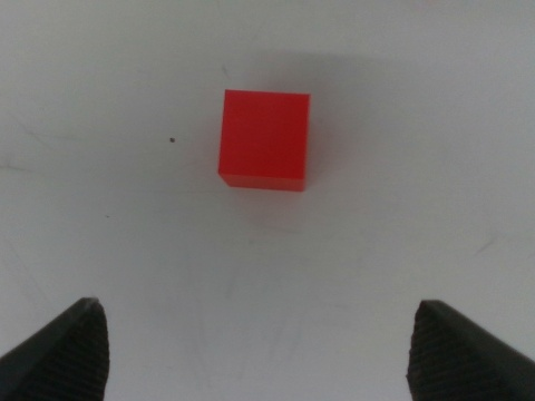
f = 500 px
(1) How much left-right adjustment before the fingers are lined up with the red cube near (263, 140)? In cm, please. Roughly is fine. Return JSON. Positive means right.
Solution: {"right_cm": 1}
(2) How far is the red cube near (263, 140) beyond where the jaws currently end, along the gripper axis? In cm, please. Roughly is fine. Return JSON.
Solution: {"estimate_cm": 17}
